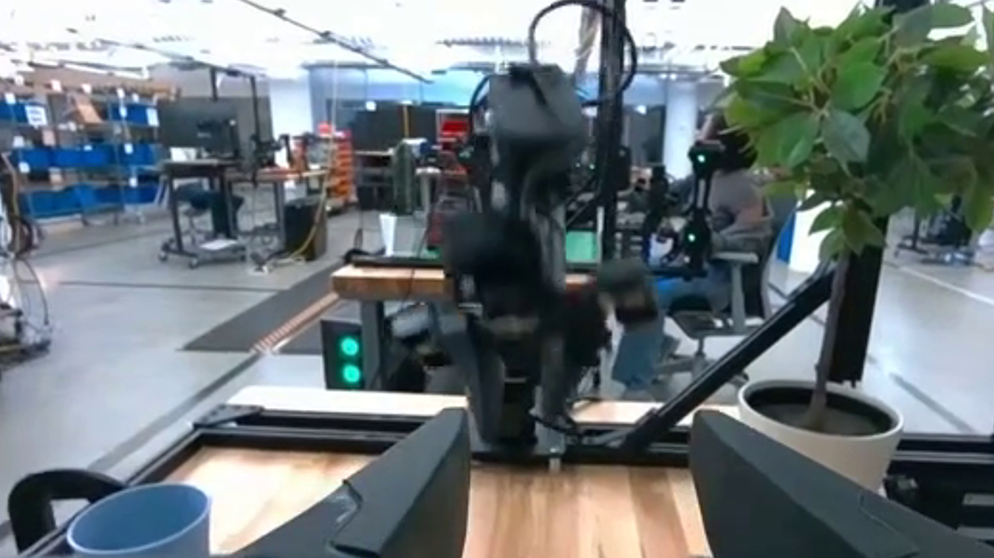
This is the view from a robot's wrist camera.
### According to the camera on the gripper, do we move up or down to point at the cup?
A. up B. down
B. down

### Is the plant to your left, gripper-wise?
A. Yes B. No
B. No

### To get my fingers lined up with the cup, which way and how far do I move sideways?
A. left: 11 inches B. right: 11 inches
A. left: 11 inches

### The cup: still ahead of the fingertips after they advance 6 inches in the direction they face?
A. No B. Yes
B. Yes

